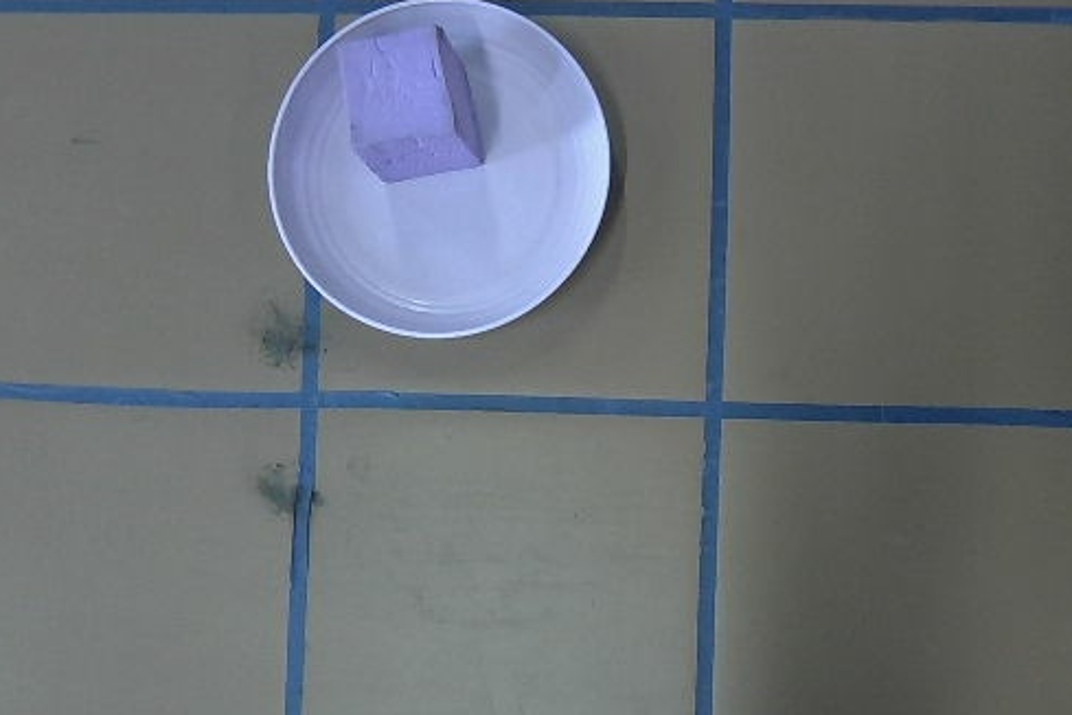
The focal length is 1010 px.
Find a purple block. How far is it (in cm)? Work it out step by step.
Location: (408, 95)
Edge pixels: (395, 33), (423, 175)
Apparent size = √((423 − 395)² + (175 − 33)²) = 145 px
Real size ≈ 7.9 cm
Depth = focal length × real size / apparent size = 1010 × 7.9 / 145 = 55.0 cm
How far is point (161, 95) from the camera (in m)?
0.618
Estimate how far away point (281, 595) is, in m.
0.599
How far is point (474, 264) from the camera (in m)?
0.600
